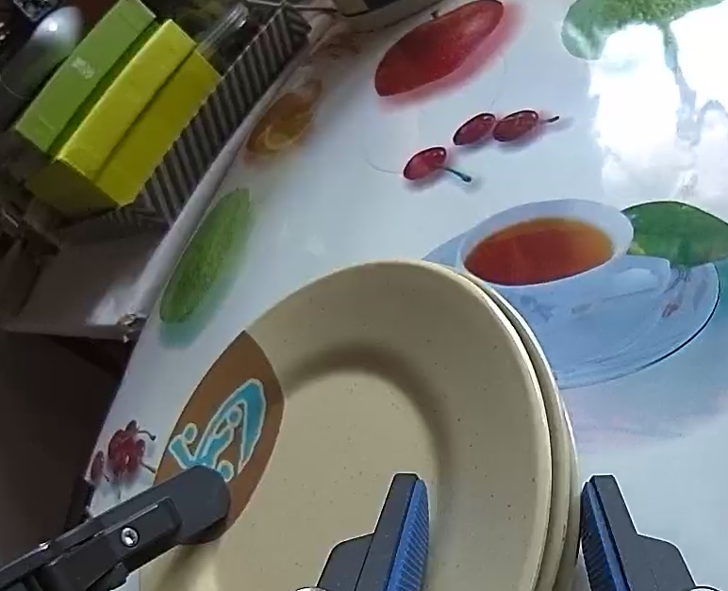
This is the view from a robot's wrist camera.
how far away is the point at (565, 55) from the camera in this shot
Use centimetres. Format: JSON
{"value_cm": 22.6}

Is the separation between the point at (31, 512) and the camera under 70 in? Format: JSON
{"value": true}

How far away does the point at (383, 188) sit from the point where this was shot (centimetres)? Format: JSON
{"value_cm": 25.2}

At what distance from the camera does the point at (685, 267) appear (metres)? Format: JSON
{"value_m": 0.139}

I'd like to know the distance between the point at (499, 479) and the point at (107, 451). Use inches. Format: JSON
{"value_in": 10.7}

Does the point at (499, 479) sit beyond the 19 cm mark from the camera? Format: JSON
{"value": false}

